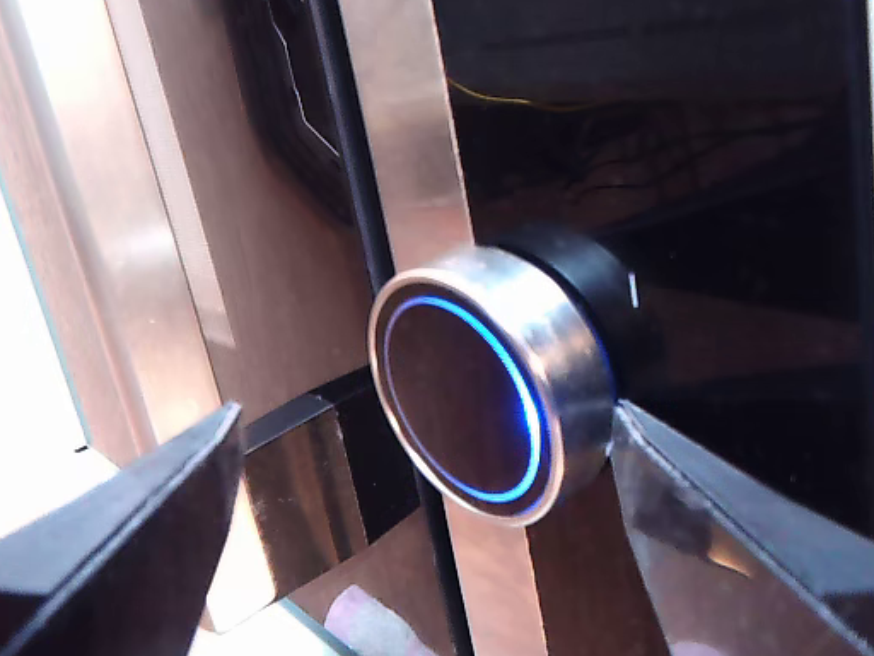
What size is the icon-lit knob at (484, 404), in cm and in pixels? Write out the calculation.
True span ≈ 5.2 cm
Edges: (465, 505), (517, 238)
Span in pixels = sqrt((517 - 465)^2 + (505 - 238)^2) = 272 px
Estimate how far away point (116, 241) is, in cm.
17.0
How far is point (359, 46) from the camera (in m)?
0.148
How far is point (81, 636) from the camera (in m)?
0.081
